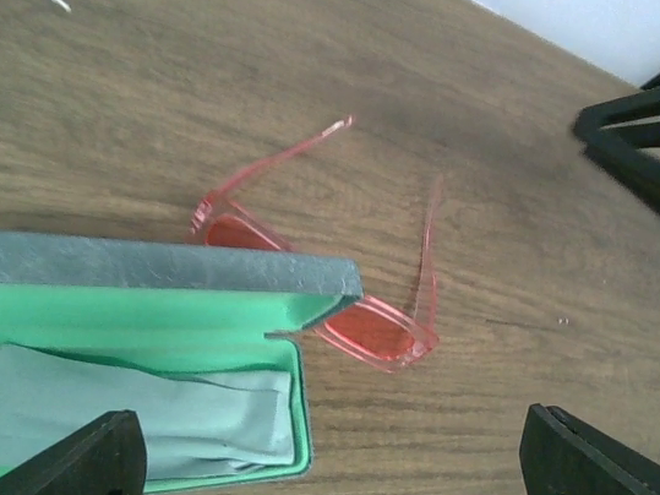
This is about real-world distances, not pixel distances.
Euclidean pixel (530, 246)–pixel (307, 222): 21 cm
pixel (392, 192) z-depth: 35 cm
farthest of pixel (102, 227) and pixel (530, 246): Pixel (530, 246)
